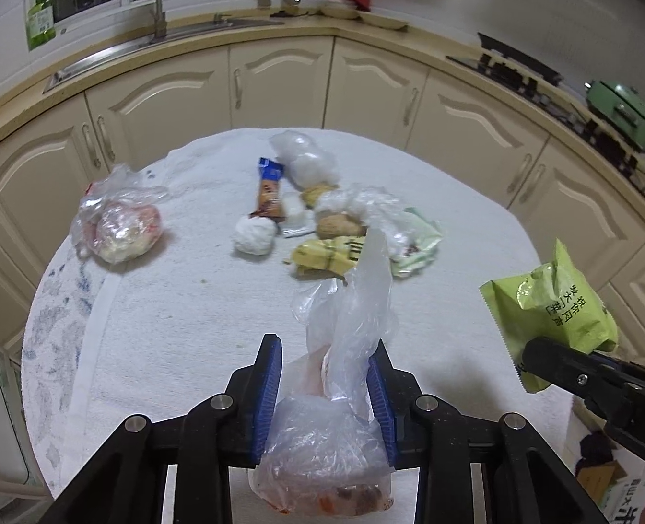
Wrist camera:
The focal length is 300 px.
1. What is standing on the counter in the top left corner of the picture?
It is a green bottle with a label on it.
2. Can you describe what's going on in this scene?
A robot gripper is holding a clear plastic bag over a round table covered with a white cloth in a kitchen. Several wrapped items and plastic bags are spread over the table, and a second gripper at the right holds a green packet. Cream cabinets with a wooden-looking countertop curve around behind the table.
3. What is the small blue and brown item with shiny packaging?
A wrapped snack bar
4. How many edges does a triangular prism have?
A triangular prism has nine edges.
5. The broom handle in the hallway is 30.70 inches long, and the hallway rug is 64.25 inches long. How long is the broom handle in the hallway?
The broom handle is 30.70 inches long.
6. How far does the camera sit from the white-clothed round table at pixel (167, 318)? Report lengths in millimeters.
Somewhere near 213 mm.
